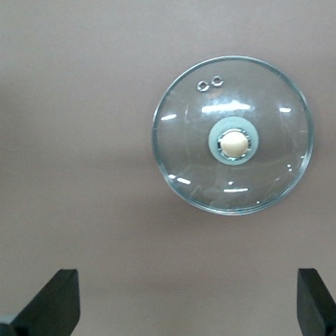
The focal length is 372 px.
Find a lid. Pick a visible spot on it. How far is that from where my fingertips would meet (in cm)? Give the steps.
Where the fingertips would meet: at (189, 277), depth ≈ 16.4 cm
Lid: at (232, 134), depth ≈ 53.5 cm
Forward = object depth − fingertip depth = 53.5 − 16.4 = 37.1 cm
Right of the fingertips ≈ 4.0 cm
Down from the fingertips ≈ -6.6 cm
Total distance = √(forward² + right² + down²) = √(37.1² + 4.0² + (-6.6)²) = 37.9 cm
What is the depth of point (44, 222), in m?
0.574
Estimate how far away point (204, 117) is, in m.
0.547
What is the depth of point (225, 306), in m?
0.602
